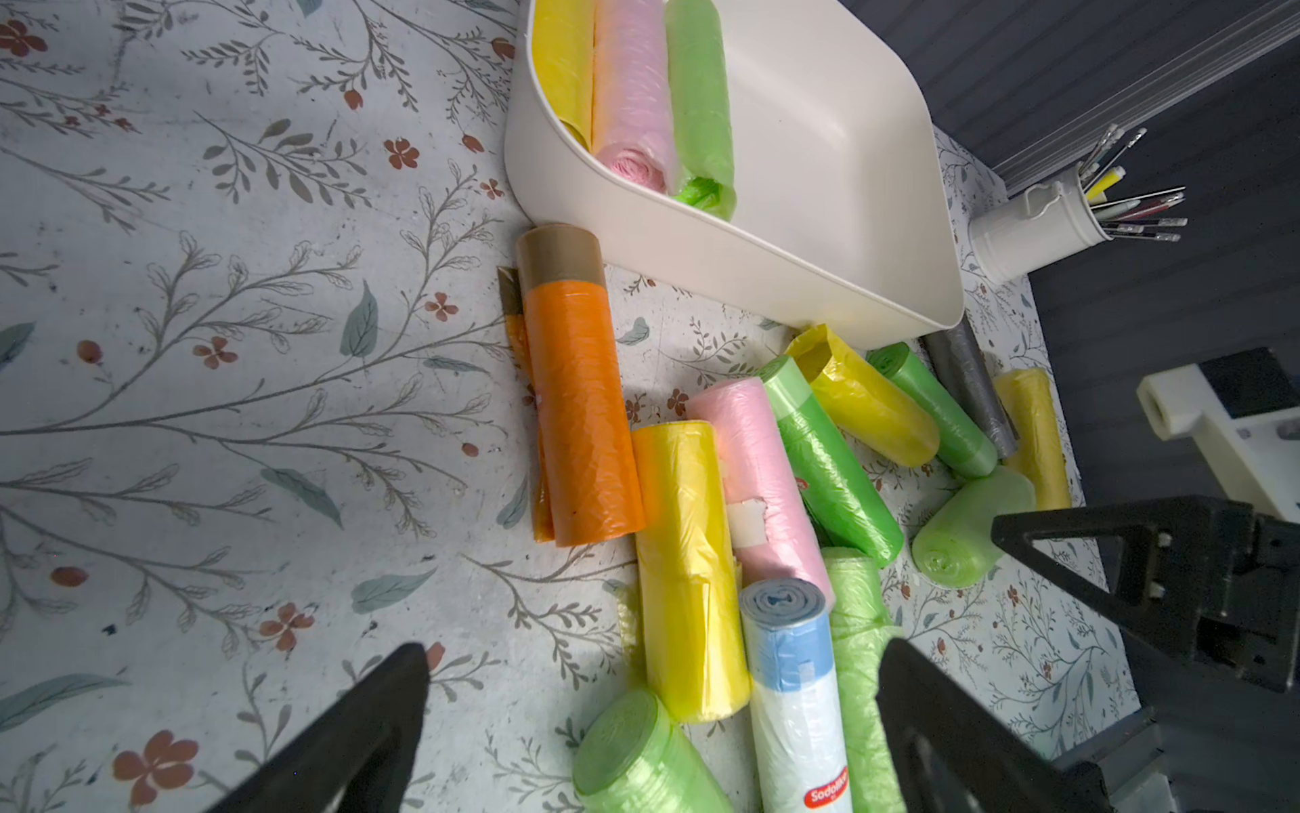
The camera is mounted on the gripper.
Input: How far should the jaws open to grab the yellow roll at (697, 675)?
A. 3 inches
B. 2 inches
Output: B.
Input: Estimate, in the real 3D scene, the distance from the yellow roll at (697, 675) to the green roll at (846, 506).
A. 3 inches
B. 10 inches
C. 6 inches
Output: C.
Input: i need the depth for the yellow roll at (697, 675)
A. 17 inches
B. 8 inches
Output: B.
